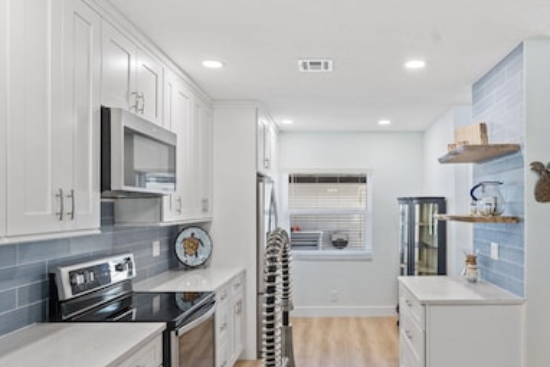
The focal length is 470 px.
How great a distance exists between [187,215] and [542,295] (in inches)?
101

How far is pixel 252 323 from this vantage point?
4.28 meters

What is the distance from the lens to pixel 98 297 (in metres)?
2.67

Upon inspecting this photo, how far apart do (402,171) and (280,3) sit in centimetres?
388

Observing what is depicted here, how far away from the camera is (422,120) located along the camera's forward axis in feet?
16.9

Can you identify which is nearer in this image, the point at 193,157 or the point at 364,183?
the point at 193,157

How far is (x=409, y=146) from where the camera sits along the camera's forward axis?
5.88 meters

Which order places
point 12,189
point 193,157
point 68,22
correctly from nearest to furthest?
point 12,189
point 68,22
point 193,157

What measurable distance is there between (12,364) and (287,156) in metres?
4.62

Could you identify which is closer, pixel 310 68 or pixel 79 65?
pixel 79 65

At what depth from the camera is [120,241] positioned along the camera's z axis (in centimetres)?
323

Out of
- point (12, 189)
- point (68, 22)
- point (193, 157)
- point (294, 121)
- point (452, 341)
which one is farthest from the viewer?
point (294, 121)

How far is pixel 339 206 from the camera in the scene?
19.7 ft

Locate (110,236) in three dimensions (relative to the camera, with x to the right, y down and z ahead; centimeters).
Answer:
(-102, 35, 308)

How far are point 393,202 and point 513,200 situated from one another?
9.65ft

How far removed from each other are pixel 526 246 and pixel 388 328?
283cm

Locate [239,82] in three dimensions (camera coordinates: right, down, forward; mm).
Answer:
(-261, -791, 3894)

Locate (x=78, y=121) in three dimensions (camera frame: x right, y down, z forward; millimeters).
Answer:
(-836, -258, 2187)

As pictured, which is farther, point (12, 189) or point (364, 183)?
point (364, 183)

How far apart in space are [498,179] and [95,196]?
2.59 meters

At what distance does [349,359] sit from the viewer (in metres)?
4.17

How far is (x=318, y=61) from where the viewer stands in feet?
10.7

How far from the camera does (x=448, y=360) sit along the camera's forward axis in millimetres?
2654
